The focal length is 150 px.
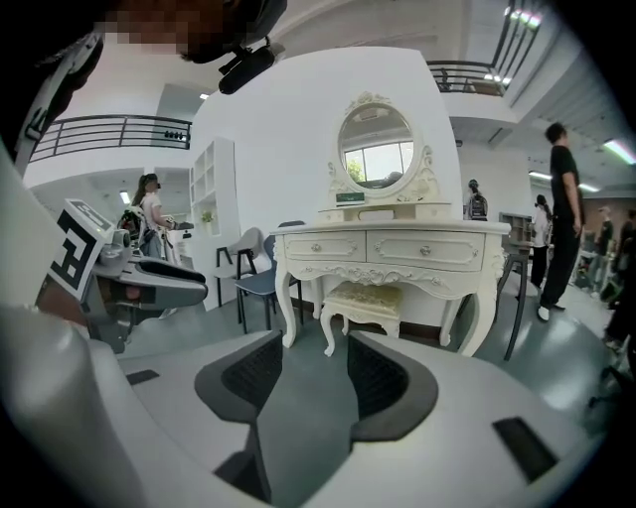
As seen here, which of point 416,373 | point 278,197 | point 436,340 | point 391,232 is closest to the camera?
point 416,373

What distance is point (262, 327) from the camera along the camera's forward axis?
949 mm

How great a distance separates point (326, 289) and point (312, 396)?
66.5cm

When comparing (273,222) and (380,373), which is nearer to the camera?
(380,373)

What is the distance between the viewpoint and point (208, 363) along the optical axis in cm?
4.8

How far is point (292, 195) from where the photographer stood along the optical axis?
935mm

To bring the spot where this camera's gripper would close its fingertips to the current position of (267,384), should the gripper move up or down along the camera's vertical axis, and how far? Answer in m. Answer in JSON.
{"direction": "down", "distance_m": 0.023}

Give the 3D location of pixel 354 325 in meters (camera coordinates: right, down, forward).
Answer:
(0.236, 0.451, 0.912)

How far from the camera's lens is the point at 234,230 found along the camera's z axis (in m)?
1.32

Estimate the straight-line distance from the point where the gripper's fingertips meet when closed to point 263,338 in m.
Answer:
0.04

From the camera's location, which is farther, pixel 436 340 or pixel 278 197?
pixel 278 197

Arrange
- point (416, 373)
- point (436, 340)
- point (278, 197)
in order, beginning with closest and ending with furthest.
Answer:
point (416, 373) < point (436, 340) < point (278, 197)

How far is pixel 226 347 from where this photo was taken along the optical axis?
0.06 m

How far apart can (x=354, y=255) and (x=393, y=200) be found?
12.34 inches

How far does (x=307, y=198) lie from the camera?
88.0 cm

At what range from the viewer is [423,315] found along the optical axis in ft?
2.31

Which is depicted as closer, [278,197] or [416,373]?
[416,373]

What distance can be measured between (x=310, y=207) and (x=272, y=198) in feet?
1.14

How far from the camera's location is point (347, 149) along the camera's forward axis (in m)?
0.67

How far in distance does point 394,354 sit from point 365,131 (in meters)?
0.89

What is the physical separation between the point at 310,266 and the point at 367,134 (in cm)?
70.3

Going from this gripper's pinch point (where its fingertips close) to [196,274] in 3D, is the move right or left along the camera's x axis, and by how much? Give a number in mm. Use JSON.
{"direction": "left", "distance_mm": 179}

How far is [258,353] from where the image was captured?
0.07 metres

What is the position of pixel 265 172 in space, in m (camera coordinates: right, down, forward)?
(-0.397, -0.646, 1.023)

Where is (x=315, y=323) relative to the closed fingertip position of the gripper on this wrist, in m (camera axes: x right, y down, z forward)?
(-0.010, 0.422, 0.900)

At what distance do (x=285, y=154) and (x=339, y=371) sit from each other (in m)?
1.32

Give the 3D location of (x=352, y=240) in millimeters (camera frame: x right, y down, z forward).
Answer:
(116, -55, 499)
